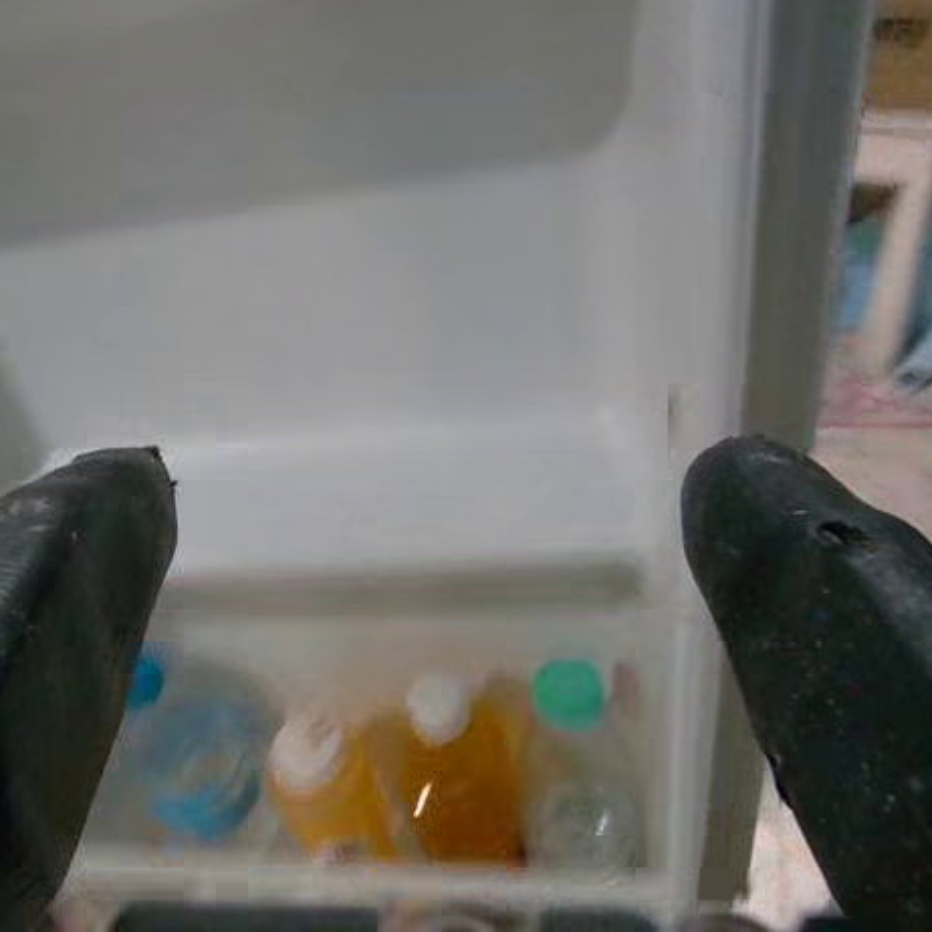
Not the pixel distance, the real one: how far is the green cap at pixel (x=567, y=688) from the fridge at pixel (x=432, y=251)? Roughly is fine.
20 centimetres
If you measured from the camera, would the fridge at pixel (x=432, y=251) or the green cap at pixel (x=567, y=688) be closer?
The fridge
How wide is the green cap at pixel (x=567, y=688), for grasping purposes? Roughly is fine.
3 centimetres
